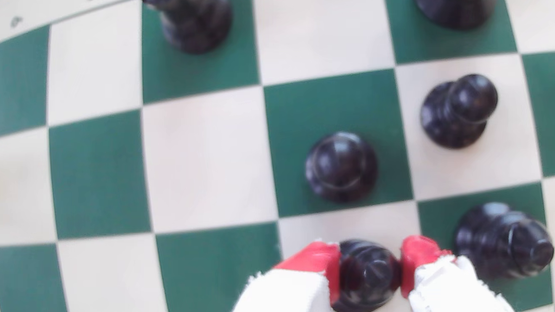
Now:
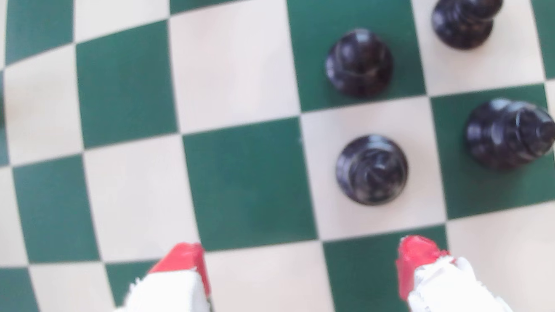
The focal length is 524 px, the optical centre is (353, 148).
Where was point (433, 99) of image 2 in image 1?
[420, 204]
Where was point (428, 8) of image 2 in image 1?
[417, 102]
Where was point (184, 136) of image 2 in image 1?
[157, 236]
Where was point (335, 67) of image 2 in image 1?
[313, 172]
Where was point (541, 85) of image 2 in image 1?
[538, 184]
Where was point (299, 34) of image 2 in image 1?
[277, 132]
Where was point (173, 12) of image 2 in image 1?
[146, 102]
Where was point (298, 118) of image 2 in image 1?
[276, 223]
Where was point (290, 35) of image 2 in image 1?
[268, 132]
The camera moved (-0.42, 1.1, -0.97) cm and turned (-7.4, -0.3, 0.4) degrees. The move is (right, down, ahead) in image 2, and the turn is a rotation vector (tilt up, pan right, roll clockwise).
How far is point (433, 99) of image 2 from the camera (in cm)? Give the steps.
Match in image 1: (420, 204)
Lens distortion: small
With the camera's turn undone = (420, 204) rotated by (7.4, 0.3, -0.4) degrees = (423, 136)
Disparity in y = 136 − 99 = 37 px
Pixels from centre = 136 − 148 = -12 px
Depth = (focal length × move down − pixels from centre × move ahead) / disparity = (524 × 1.1 − (-12) × (-0.97)) / 37 = (576.4 − 11.64) / 37 = 564.76 / 37 = 15.3 cm
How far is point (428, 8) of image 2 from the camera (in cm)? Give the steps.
Match in image 1: (417, 102)
Lens distortion: too large to triangulate
Estimated depth ≈ 14.9 cm
